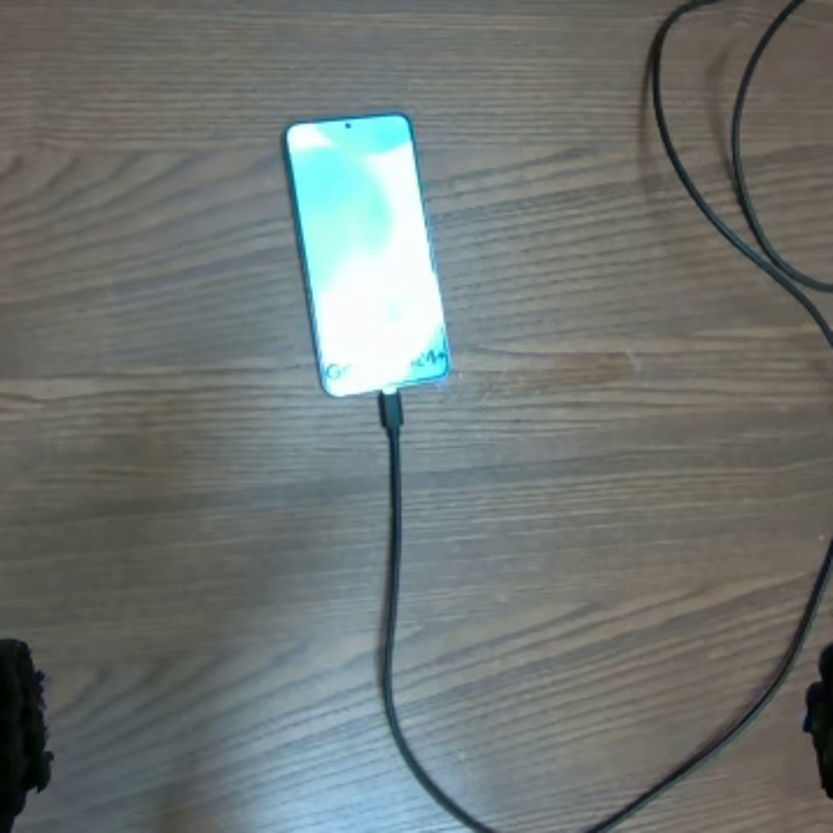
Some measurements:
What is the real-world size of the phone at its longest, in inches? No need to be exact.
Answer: 6
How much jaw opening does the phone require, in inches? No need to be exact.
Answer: 3
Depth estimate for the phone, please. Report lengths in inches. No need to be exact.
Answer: 17
